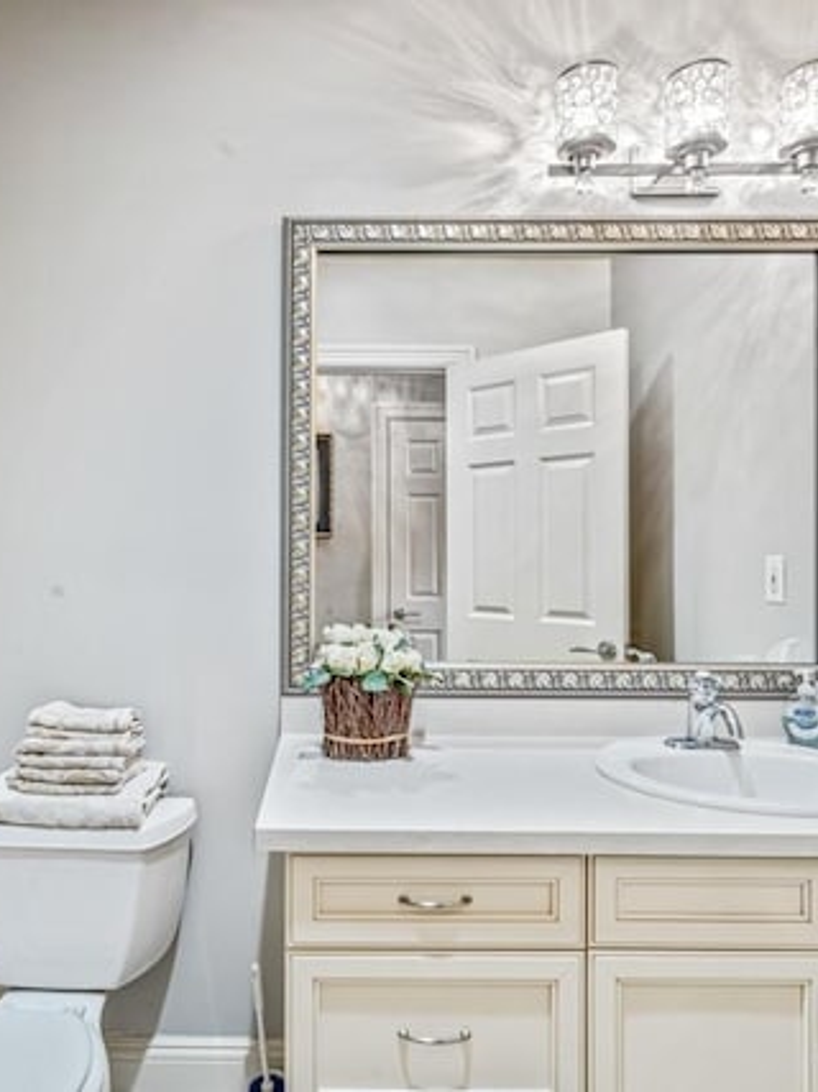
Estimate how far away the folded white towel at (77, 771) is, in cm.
164.0
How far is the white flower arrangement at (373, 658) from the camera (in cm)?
167.0
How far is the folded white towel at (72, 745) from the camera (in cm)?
165.1
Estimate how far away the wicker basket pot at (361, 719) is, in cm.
166.5
